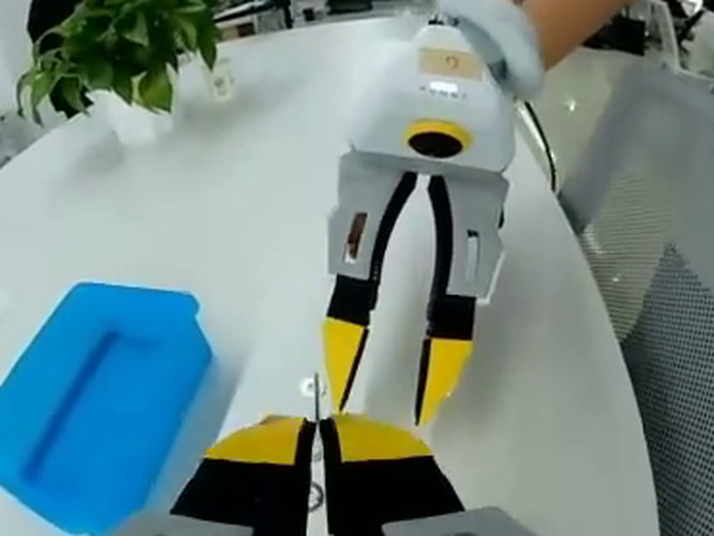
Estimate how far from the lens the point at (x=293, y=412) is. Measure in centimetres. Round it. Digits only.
23
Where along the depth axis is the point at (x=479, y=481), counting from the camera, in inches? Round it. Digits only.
7
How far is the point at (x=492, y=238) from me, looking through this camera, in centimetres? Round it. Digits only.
20
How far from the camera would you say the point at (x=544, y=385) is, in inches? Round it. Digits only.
9
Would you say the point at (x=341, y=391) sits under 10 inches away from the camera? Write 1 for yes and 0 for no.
1
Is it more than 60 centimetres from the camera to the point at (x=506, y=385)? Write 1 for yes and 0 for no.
0
